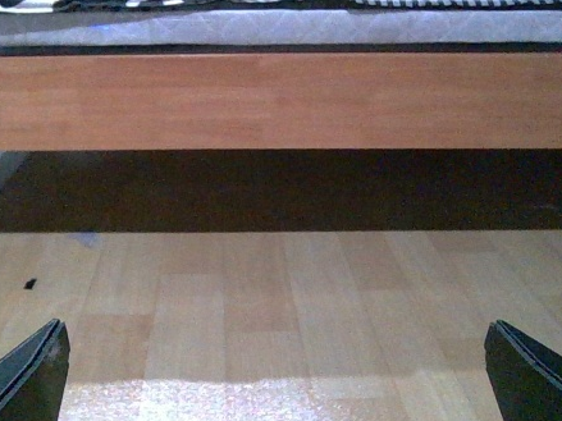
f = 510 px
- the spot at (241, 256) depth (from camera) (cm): 104.4
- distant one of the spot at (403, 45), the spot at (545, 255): spot at (545, 255)
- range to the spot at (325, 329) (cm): 88.2
